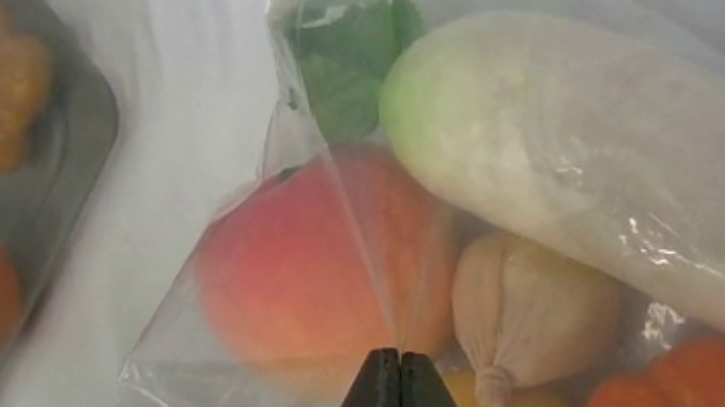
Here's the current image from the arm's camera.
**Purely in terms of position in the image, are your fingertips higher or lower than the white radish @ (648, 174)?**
lower

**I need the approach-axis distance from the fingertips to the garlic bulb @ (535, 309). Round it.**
3 centimetres

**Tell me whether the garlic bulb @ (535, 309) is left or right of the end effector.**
right

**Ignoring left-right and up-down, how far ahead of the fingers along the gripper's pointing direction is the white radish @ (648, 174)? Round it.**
5 centimetres

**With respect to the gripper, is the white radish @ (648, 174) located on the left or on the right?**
right

